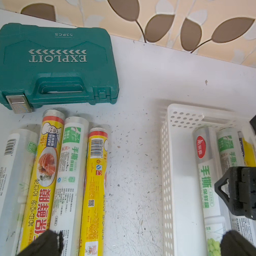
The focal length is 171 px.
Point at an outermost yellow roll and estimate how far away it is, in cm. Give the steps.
Location: (93, 188)
Edges: (82, 211), (104, 212)
Span in the image = sqrt((104 - 82)**2 + (212 - 211)**2) = 22 px
Physical span ~ 3.6 cm
Distance = focal length * physical span / span in the image = 171 * 3.6 / 22 = 28.0 cm
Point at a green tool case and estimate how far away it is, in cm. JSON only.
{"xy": [56, 61], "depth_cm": 37.0}
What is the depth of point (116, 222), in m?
0.329
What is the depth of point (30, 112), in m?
0.363
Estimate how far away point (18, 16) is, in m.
0.472
